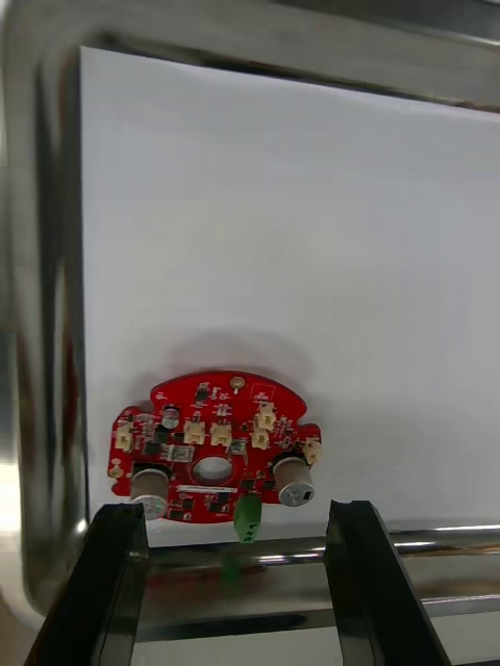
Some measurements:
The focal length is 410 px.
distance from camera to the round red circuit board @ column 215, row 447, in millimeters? 176 mm
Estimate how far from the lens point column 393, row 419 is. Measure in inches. 7.9 in
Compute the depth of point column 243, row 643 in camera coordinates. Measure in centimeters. 23.4 cm
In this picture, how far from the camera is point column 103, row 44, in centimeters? 13.2 cm
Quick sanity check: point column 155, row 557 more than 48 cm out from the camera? No
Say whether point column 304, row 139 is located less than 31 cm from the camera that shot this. Yes
